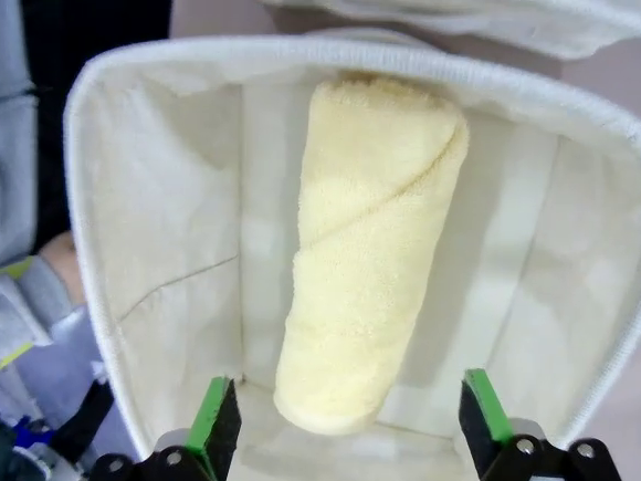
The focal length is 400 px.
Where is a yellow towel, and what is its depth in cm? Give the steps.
Position in the image: (366, 242)
Endpoints: (299, 248), (431, 266)
Apparent size = √((431 - 299)² + (266 - 248)²) = 133 px
Physical size ≈ 7.0 cm
Distance from the camera = focal length · physical size / apparent size = 400 · 7.0 / 133 = 21.1 cm
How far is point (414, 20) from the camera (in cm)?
15.8
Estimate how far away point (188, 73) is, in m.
0.143
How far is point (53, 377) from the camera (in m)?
2.028
